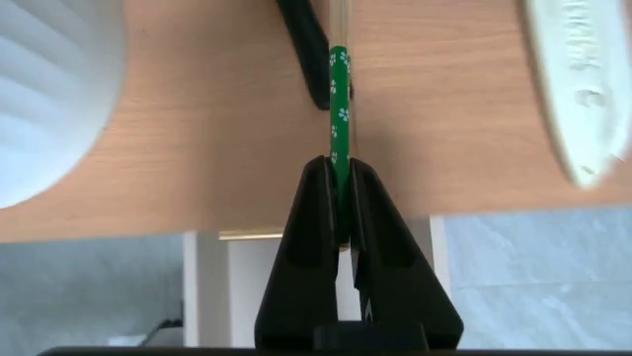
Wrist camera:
When the green chopstick at (339, 100) and the white utensil at (578, 89) are compared by distance to the camera, the closer is the green chopstick.
The segment joining the spot at (513, 196) and the spot at (502, 29) has a length of 9 cm.
The depth at the spot at (502, 29) is 17 cm.
Going straight from the white utensil at (578, 89) to the green chopstick at (339, 100) covers 13 cm.
In camera coordinates, the spot at (84, 181) has a depth of 18 cm.
The depth at the spot at (463, 190) is 17 cm.
